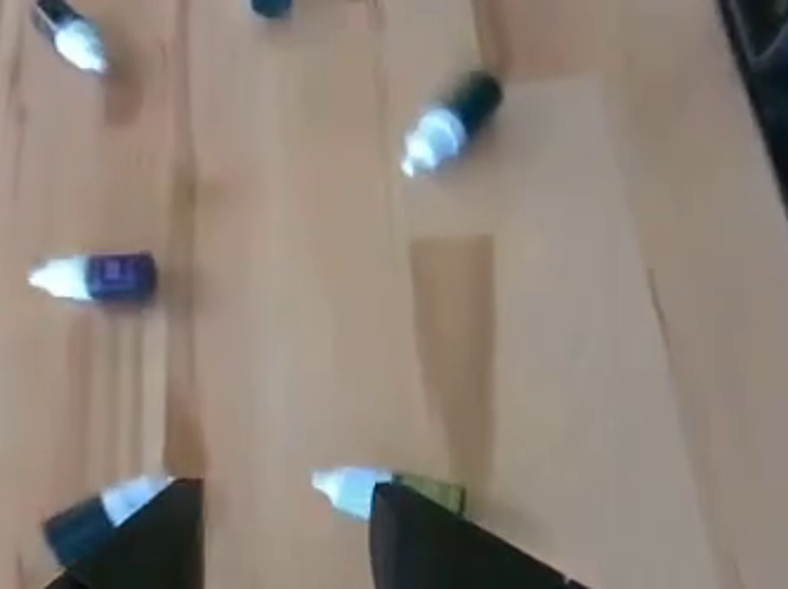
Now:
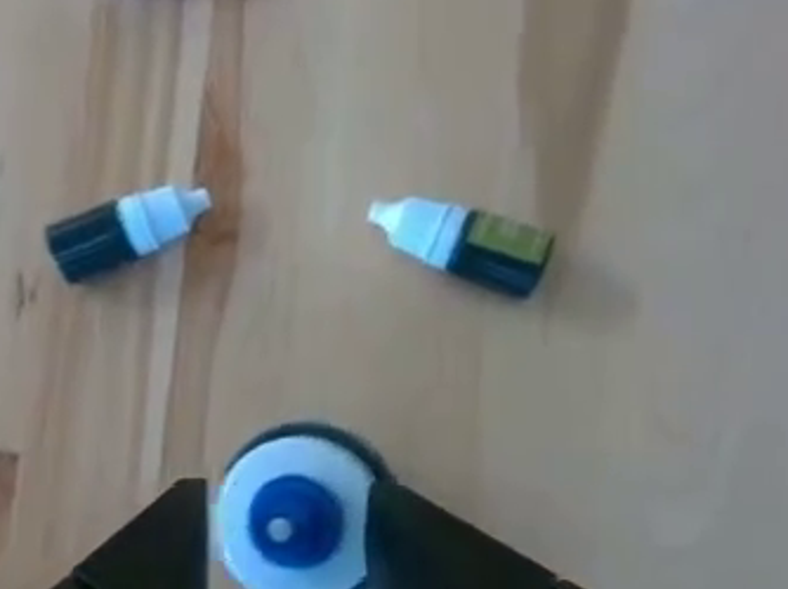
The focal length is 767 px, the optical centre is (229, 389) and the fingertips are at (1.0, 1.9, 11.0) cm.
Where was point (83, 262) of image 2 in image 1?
[75, 547]
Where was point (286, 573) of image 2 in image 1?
out of view
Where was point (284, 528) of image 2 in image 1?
out of view
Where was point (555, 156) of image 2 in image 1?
[459, 414]
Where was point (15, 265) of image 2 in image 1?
[14, 551]
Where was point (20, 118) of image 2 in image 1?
[13, 426]
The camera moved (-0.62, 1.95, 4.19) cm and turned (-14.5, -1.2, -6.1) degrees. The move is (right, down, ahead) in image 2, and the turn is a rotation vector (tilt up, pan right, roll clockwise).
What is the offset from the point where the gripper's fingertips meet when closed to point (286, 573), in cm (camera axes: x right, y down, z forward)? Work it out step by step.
In image 1: out of view, so can't triangulate
Depth by eye ~ 11.2 cm
Right of the camera = (x - centre x) * depth / focal length = (286 - 229) * 11.2 / 767 = 0.8 cm
Down from the camera = (y - centre y) * depth / focal length = (573 - 389) * 11.2 / 767 = 2.7 cm
From the fingertips = (right, down, depth) - fingertips = (0.8, 2.7, 11.2) - (1.0, 1.9, 11.0) = (-0.2, 0.8, 0.2) cm
Is that point where the fingertips would close? yes
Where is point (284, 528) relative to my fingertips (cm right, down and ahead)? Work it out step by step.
In image 1: out of view, so can't triangulate
Depth by eye ~ 11.2 cm
Right of the camera = (x - centre x) * depth / focal length = (284 - 229) * 11.2 / 767 = 0.8 cm
Down from the camera = (y - centre y) * depth / focal length = (528 - 389) * 11.2 / 767 = 2.0 cm
From the fingertips = (right, down, depth) - fingertips = (0.8, 2.0, 11.2) - (1.0, 1.9, 11.0) = (-0.2, 0.1, 0.2) cm
Is that point where the fingertips would close? yes
